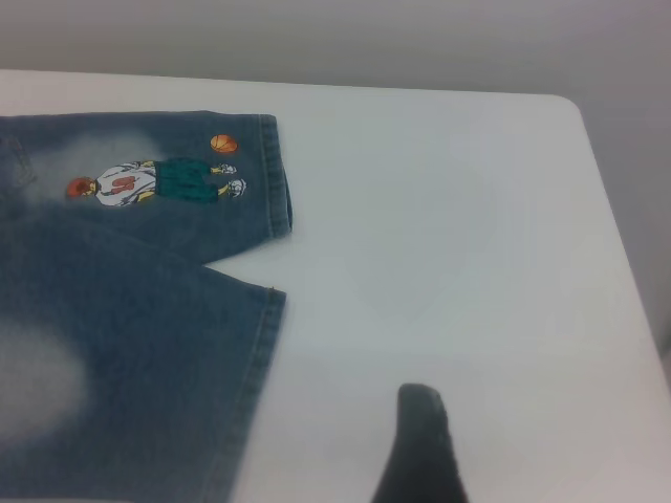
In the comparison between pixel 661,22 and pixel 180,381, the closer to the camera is pixel 180,381.
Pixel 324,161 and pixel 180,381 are 28.8 centimeters apart.
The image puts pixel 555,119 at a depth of 73.0 centimeters.
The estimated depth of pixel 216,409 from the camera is 48.6 centimeters.
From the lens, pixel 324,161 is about 67.7 centimeters away.
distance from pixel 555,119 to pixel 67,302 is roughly 54.8 centimeters
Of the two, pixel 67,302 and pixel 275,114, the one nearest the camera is pixel 67,302.
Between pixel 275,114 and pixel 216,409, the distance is 37.3 centimeters.
